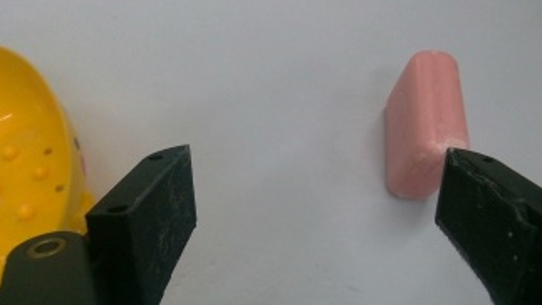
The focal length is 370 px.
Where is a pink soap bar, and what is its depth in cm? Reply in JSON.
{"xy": [425, 121], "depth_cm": 19.0}
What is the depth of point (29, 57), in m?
0.240
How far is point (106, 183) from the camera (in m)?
0.207
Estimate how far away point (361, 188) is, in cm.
22.7
